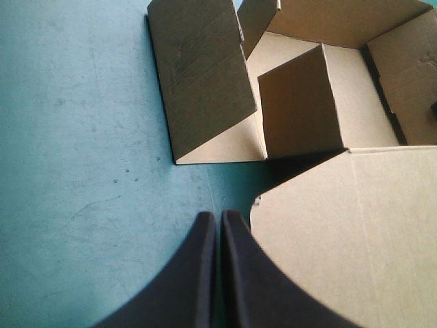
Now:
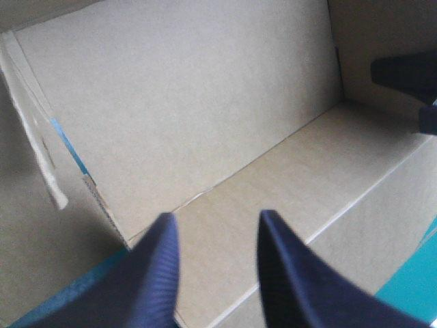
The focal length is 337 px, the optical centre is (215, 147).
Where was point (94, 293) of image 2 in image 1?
on the gripper
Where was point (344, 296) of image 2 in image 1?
on the gripper
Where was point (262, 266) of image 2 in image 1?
on the gripper
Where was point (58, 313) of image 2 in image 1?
on the gripper
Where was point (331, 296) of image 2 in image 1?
on the gripper
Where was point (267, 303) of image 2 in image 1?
on the gripper
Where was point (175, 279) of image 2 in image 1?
on the gripper
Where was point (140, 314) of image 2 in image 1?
on the gripper
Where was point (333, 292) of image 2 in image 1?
on the gripper
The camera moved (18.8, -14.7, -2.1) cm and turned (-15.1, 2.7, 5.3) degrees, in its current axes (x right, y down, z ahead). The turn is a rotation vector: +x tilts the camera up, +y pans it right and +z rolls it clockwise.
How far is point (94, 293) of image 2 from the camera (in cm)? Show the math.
In image 1: it moves with the camera, so can't triangulate
Estimated depth ≈ 7.1 cm
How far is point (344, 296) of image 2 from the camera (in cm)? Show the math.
In image 1: it moves with the camera, so can't triangulate
Estimated depth ≈ 6.8 cm
